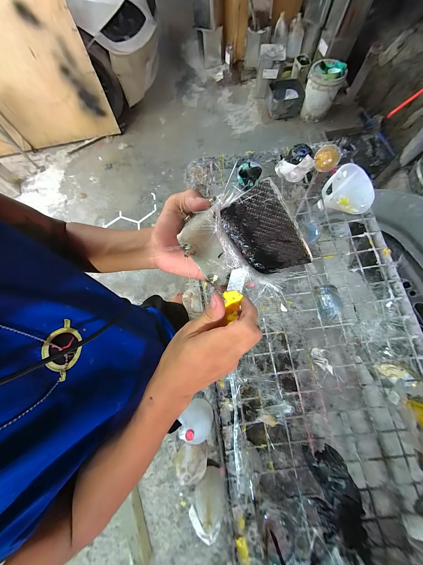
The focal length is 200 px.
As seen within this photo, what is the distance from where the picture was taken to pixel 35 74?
1452 millimetres

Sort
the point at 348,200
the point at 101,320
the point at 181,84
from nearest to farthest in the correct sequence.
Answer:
the point at 101,320 < the point at 348,200 < the point at 181,84

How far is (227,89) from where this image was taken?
198.4 cm

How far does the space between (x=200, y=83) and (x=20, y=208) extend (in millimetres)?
2725

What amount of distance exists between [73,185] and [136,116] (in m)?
0.907

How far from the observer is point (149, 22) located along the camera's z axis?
1.587 meters

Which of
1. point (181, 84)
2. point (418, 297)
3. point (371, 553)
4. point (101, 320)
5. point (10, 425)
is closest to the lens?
point (10, 425)

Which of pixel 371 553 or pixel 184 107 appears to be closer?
pixel 371 553

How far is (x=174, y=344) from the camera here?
231 mm

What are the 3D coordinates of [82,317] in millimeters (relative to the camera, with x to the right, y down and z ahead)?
(-169, 46, 259)

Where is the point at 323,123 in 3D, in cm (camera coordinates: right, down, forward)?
(112.3, -159.3, 197.8)

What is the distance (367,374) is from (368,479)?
24.1 cm

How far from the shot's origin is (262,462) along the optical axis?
498 mm

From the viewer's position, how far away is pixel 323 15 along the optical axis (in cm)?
165.0

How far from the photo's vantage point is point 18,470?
0.156 m

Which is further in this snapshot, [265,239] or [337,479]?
[337,479]

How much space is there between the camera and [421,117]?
151.4cm

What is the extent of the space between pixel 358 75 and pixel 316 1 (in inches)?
28.36

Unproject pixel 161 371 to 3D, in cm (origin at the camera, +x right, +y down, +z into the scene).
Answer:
(-5.9, 10.5, 23.1)

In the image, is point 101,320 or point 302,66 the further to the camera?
point 302,66

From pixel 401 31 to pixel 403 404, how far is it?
2.633 m

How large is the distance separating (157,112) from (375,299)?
2.405 metres

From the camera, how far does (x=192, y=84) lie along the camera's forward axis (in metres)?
2.055
